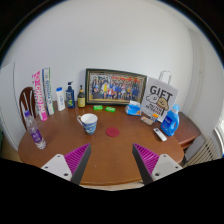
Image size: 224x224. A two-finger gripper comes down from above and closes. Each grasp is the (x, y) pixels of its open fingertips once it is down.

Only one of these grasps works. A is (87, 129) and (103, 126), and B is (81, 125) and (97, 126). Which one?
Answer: B

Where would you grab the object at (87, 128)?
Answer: [[82, 127], [97, 124]]

